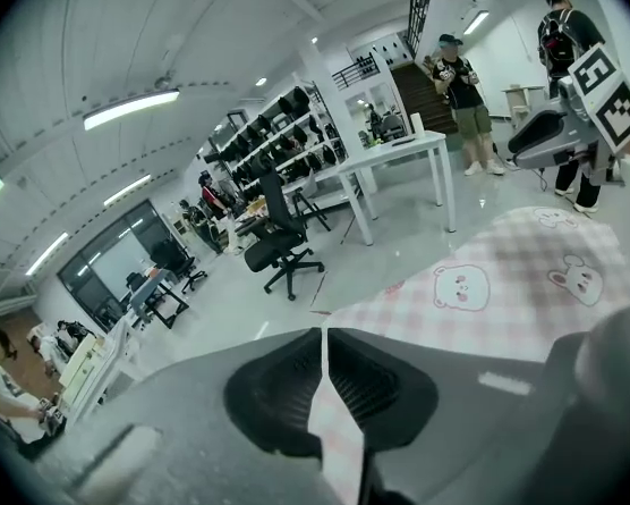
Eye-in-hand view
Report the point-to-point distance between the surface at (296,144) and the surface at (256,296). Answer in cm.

208 centimeters

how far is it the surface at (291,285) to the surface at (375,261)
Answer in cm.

75 centimeters

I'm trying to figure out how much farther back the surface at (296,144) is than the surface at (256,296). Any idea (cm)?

42 centimeters

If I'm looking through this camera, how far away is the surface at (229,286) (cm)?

226 centimeters

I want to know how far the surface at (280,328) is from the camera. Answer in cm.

126 centimeters

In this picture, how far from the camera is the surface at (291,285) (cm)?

148 centimeters

